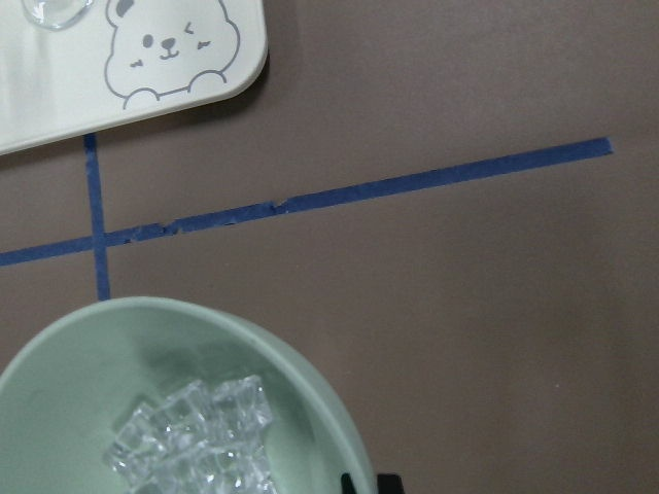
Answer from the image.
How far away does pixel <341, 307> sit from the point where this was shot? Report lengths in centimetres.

Approximately 29.1 cm.

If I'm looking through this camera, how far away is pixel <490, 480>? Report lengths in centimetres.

Depth: 26.4 cm.

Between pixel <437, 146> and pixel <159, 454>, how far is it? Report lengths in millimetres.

Looks like 215 mm.

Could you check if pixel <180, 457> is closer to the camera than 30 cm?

Yep.

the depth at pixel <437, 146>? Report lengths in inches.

11.1 in or so.

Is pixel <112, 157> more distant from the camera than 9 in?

Yep.

